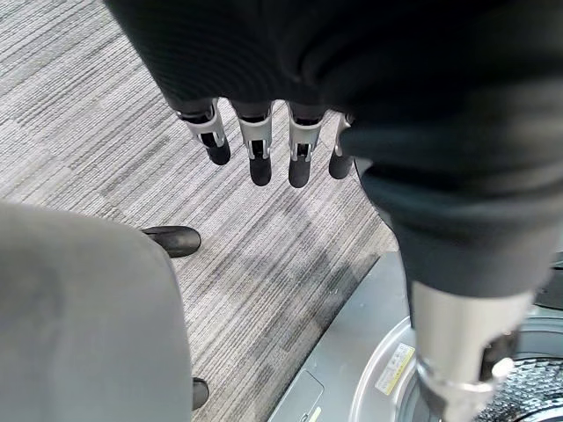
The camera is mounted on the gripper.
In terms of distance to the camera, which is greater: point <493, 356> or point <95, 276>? Point <95, 276>.
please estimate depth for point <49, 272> 14.9 centimeters.
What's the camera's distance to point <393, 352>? 47.5 centimeters.
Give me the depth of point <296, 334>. 63.8 centimeters.
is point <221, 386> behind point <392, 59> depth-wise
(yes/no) Yes.
